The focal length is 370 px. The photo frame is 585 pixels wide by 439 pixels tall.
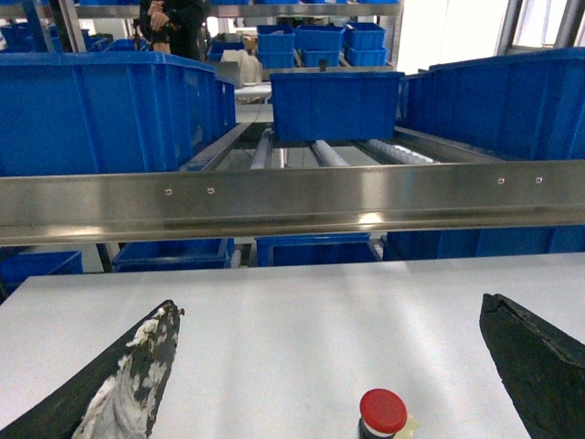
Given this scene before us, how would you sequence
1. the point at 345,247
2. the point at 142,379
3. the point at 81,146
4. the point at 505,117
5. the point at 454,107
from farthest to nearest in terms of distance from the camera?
1. the point at 345,247
2. the point at 454,107
3. the point at 505,117
4. the point at 81,146
5. the point at 142,379

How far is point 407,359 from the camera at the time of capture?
43.4cm

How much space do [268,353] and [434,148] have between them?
563 millimetres

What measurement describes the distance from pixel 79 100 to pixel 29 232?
0.20 m

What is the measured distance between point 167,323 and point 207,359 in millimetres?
376

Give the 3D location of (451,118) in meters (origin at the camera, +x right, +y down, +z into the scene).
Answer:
(0.349, -0.249, 0.845)

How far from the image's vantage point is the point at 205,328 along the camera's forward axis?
48.1cm

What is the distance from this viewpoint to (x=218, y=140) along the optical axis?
2.762ft

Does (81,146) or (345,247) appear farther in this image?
(345,247)

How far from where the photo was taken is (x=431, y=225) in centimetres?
54.4

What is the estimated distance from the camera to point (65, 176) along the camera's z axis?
469mm

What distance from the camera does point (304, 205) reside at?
20.30 inches

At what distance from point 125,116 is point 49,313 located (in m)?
0.29

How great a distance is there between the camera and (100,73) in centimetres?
44.0

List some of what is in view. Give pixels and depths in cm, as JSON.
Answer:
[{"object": "red button", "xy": [383, 412], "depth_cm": 29.2}]

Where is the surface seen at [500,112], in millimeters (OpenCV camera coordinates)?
(355, -200, 646)

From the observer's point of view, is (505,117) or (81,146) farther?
(505,117)

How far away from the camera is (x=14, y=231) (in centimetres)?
49.5
